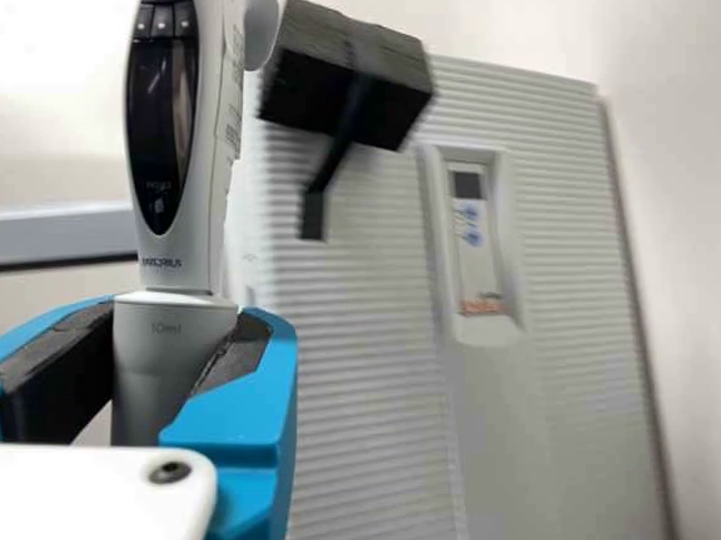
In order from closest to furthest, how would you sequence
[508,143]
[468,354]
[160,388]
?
[160,388] → [468,354] → [508,143]

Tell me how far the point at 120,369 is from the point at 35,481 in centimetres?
5.4

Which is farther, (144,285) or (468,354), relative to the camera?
(468,354)

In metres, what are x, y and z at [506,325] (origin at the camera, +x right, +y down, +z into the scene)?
(0.107, 0.041, 0.406)

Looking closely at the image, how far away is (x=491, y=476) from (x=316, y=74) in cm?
28.4

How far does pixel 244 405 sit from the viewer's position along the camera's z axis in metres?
0.083

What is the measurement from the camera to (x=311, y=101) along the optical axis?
32.2 centimetres

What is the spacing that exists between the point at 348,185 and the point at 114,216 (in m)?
0.180

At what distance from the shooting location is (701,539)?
43.4 cm

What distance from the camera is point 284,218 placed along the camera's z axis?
0.351 m

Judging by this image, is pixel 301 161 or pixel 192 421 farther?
pixel 301 161

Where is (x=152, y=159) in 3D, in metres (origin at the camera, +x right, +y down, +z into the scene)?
(-0.043, -0.023, 0.111)

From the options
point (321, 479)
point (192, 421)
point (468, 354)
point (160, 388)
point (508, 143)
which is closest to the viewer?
point (192, 421)

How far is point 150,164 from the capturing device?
4.39 inches

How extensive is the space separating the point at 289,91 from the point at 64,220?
20.9 cm

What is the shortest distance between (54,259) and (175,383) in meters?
0.335

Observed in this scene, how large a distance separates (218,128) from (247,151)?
10.21 inches

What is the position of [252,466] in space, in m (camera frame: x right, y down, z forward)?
(-0.014, 0.026, 0.072)

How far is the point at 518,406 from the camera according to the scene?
1.295ft

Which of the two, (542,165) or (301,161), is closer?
(301,161)

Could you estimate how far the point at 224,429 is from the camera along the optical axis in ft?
0.248

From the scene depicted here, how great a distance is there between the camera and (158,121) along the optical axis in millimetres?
110

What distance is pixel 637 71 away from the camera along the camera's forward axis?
48.2cm
